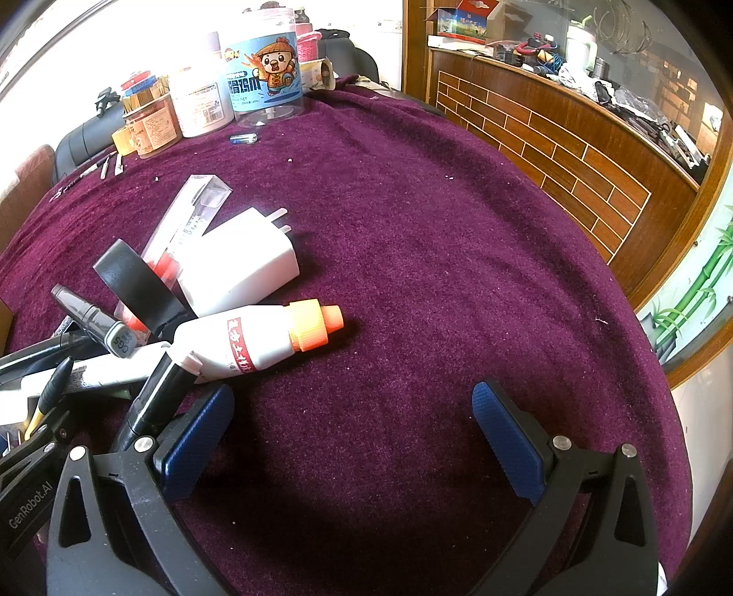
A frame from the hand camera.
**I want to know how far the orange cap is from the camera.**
10.9 cm.

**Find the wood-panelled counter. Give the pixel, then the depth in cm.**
column 572, row 151, 48.2 cm

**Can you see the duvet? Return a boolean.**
False

